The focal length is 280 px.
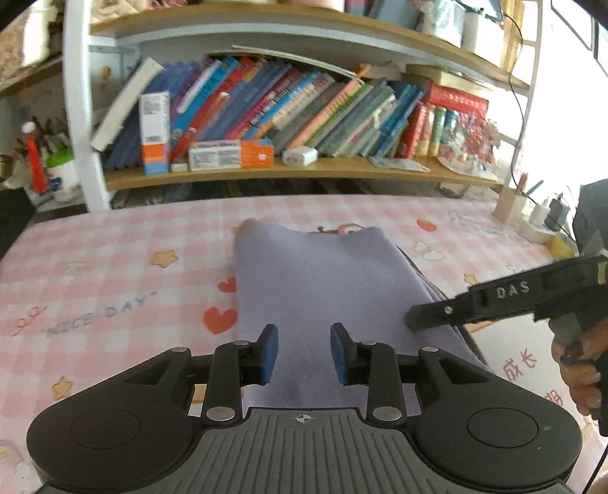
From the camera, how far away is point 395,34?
0.356 meters

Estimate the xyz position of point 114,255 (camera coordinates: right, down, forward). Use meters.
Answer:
(-0.253, -0.010, 0.319)

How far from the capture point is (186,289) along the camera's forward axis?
29.1 centimetres

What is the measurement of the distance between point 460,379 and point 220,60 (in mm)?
530

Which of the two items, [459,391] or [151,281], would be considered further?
[151,281]

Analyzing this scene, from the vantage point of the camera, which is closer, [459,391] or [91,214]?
[459,391]

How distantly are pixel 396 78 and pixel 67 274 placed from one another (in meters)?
0.721

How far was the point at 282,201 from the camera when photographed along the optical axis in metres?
0.459

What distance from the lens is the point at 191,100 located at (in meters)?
0.408

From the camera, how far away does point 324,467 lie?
4.4 centimetres

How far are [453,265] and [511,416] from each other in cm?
36.3

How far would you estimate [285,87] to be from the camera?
0.433 metres

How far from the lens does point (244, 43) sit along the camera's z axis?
49.3cm

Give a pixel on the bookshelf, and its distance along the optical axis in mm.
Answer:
(288,171), 477 mm

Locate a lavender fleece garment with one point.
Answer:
[315, 288]

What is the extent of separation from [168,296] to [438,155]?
27.00 inches

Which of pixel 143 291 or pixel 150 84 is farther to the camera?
pixel 150 84

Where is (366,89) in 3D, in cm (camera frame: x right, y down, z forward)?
(12.0, -33.8, 47.0)

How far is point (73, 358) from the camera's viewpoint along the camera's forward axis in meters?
0.199
